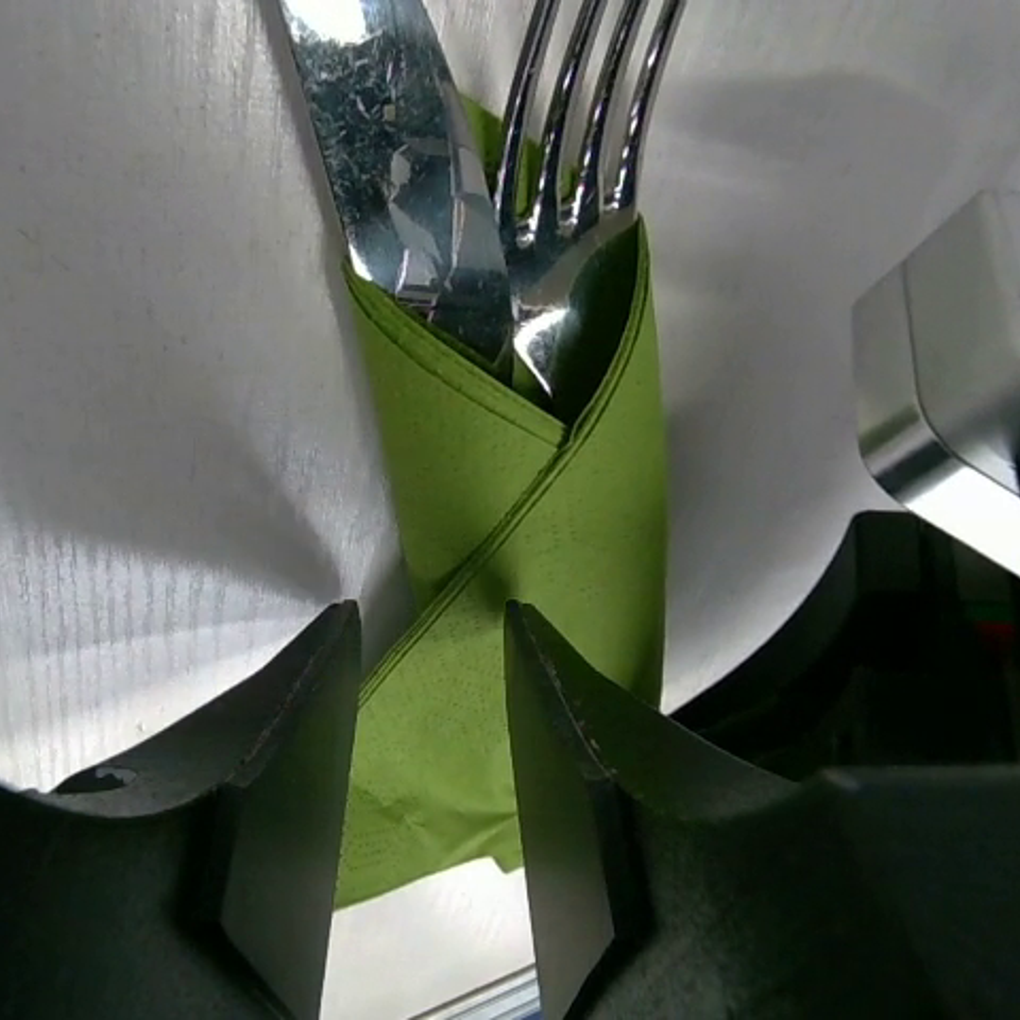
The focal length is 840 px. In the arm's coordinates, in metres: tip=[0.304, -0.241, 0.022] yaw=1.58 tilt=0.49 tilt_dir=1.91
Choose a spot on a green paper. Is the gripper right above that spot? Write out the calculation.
Green paper: at (430, 681)
Spot straight below the gripper: (417, 601)
Gap right in the image ≈ 0.001 m
Gap up in the image ≈ -0.021 m
Image right, in the arm's axes = (cos(yaw), sin(yaw)) = (cos(1.58), sin(1.58)) = (-0.009, 1.000)
Image up, in the arm's axes = (-sin(yaw), cos(yaw)) = (-1.000, -0.009)
Move = gap right * image right + gap up * image up = 0.001 * (-0.009, 1.000) + (-0.021) * (-1.000, -0.009) = (0.021, 0.001) m
Goal = tip + move = (0.304, -0.241) + (0.021, 0.001) = (0.325, -0.240) m
Distance to move = sqrt(0.021^2 + 0.001^2) = 0.021 m
Lined up (within 0.02 m)? 0.021 >= 0.02, so no
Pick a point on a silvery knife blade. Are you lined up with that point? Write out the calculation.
Silvery knife blade: at (392, 149)
Spot straight below the gripper: (417, 601)
Gap right in the image ≈ 0.000 m
Gap up in the image ≈ 0.079 m
Image right, in the arm's axes = (cos(yaw), sin(yaw)) = (cos(1.58), sin(1.58)) = (-0.009, 1.000)
Image up, in the arm's axes = (-sin(yaw), cos(yaw)) = (-1.000, -0.009)
Move = gap right * image right + gap up * image up = 0.000 * (-0.009, 1.000) + 0.079 * (-1.000, -0.009) = (-0.079, -0.001) m
Goal = tip + move = (0.304, -0.241) + (-0.079, -0.001) = (0.225, -0.242) m
Distance to move = sqrt((-0.079)^2 + (-0.001)^2) = 0.079 m
Lined up (within 0.02 m)? 0.079 >= 0.02, so no
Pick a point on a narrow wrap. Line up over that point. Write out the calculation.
Narrow wrap: at (572, 500)
Spot straight below the gripper: (417, 601)
Gap right in the image ≈ 0.027 m
Gap up in the image ≈ 0.019 m
Image right, in the arm's axes = (cos(yaw), sin(yaw)) = (cos(1.58), sin(1.58)) = (-0.009, 1.000)
Image up, in the arm's axes = (-sin(yaw), cos(yaw)) = (-1.000, -0.009)
Move = gap right * image right + gap up * image up = 0.027 * (-0.009, 1.000) + 0.019 * (-1.000, -0.009) = (-0.019, 0.027) m
Goal = tip + move = (0.304, -0.241) + (-0.019, 0.027) = (0.285, -0.214) m
Distance to move = sqrt((-0.019)^2 + 0.027^2) = 0.033 m
Already lined up (within 0.02 m)? 0.033 >= 0.02, so no
